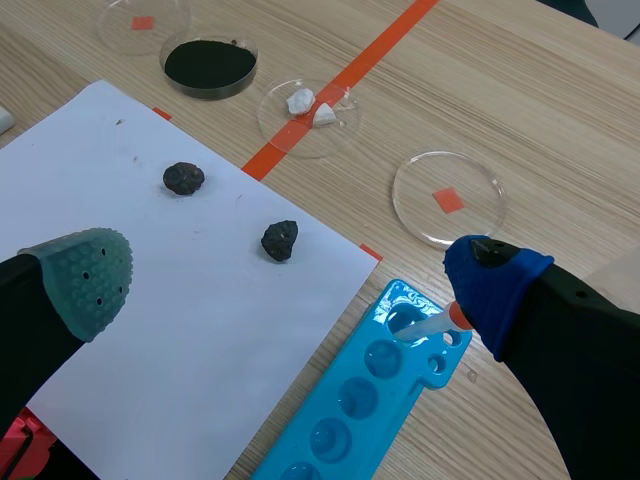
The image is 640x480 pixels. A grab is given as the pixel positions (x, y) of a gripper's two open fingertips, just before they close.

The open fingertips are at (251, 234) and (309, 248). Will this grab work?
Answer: Yes

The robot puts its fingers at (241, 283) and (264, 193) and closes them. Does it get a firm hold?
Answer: No

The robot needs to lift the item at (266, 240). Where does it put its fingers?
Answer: [[252, 232], [308, 250]]

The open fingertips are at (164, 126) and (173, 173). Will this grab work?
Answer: No

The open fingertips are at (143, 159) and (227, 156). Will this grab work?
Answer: No

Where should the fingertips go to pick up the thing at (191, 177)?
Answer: [[178, 160], [192, 206]]

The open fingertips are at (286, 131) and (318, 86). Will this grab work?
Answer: Yes

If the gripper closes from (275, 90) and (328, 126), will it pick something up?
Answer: No

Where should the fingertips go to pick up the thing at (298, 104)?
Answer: [[289, 133], [312, 83]]

